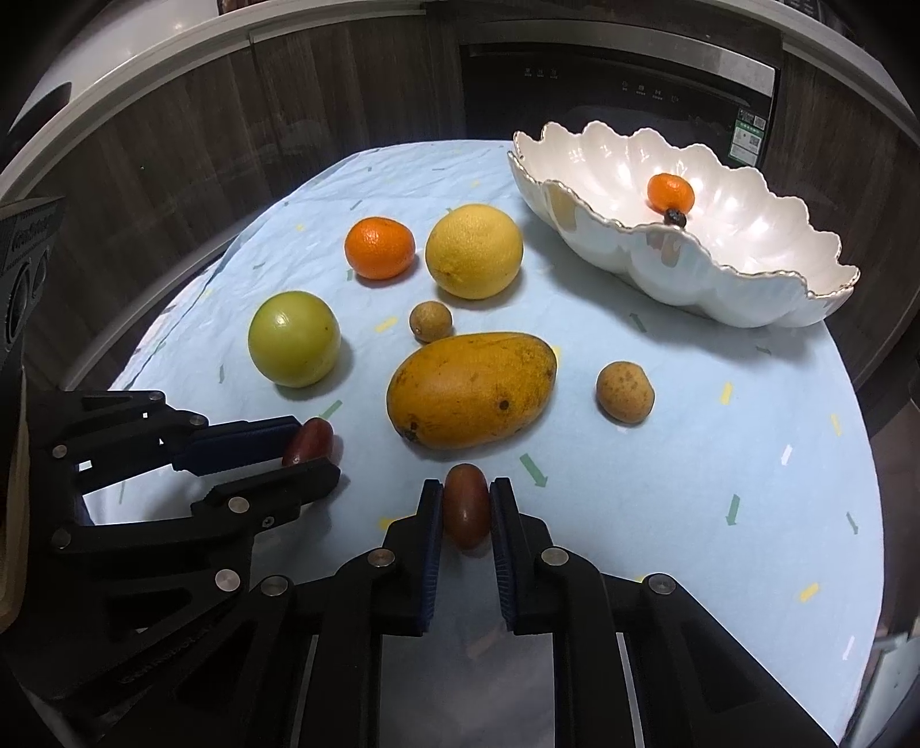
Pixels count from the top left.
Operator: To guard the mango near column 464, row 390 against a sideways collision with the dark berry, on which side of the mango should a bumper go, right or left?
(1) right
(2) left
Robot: 1
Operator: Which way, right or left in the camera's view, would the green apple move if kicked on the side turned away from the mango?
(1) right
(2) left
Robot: 1
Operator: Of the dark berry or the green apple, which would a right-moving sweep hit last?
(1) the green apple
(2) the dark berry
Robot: 2
